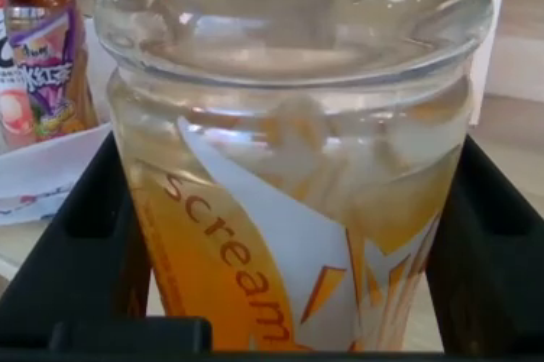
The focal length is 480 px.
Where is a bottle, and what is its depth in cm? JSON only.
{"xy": [44, 25], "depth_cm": 40.6}
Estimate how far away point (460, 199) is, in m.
0.089
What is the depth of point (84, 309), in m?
0.070
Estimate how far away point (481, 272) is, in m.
0.075
